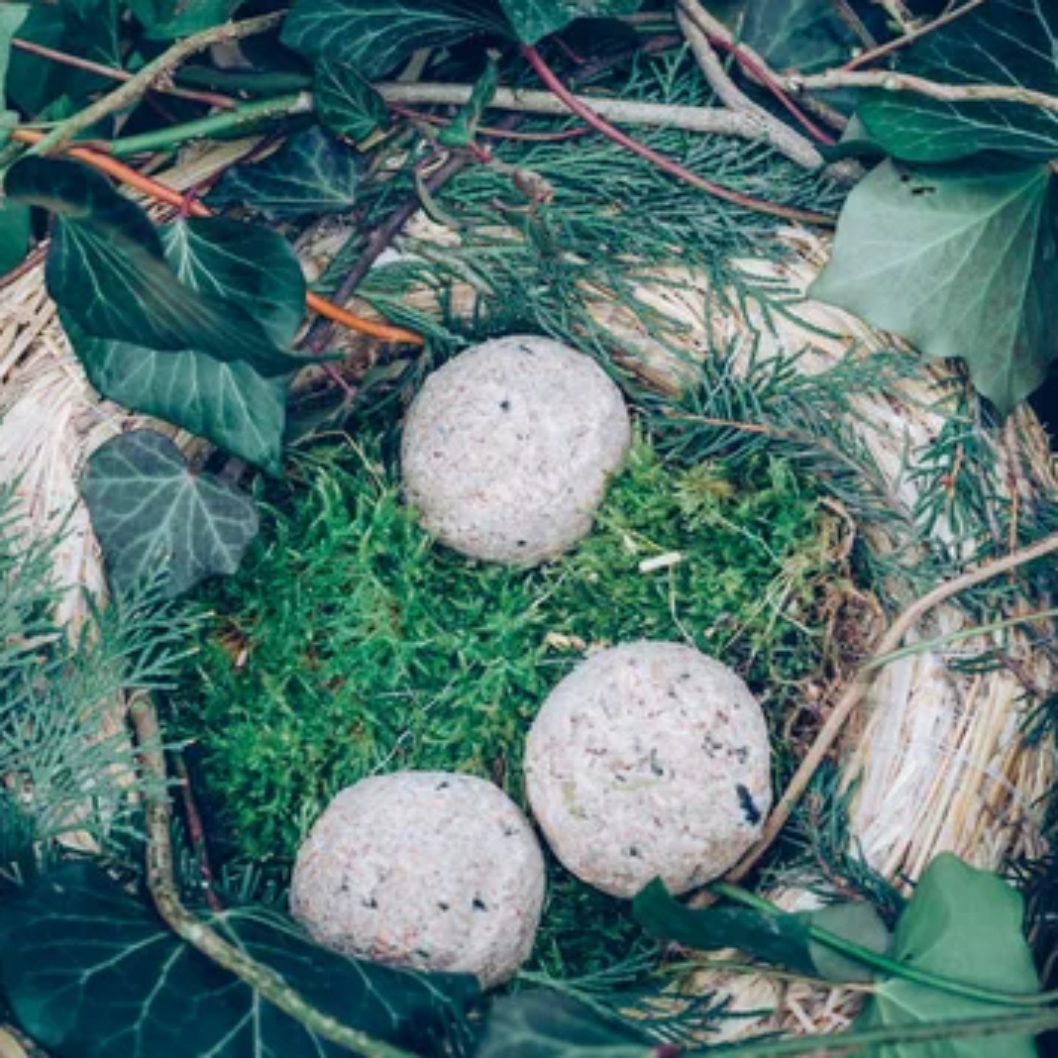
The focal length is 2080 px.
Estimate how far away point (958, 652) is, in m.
0.542
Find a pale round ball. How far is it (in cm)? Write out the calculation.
Pixel: (649, 768)
Edges: (607, 893), (687, 649)
Size in pixels = sqrt((687 - 607)^2 + (893 - 649)^2) = 257 px
Actual size ≈ 6.6 cm
Distance from the camera = focal length * actual size / size in pixels = 2080 * 6.6 / 257 = 53.4 cm
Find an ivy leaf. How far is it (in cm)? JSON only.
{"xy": [1038, 54], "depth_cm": 53.1}
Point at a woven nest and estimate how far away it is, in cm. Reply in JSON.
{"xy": [655, 334], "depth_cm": 58.1}
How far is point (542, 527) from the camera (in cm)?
56.9
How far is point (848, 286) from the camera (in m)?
0.541
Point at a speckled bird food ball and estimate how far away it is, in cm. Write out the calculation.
Pixel: (423, 875)
Edges: (298, 857), (542, 893)
Size in pixels = sqrt((542 - 298)^2 + (893 - 857)^2) = 247 px
Actual size ≈ 6.2 cm
Distance from the camera = focal length * actual size / size in pixels = 2080 * 6.2 / 247 = 52.2 cm
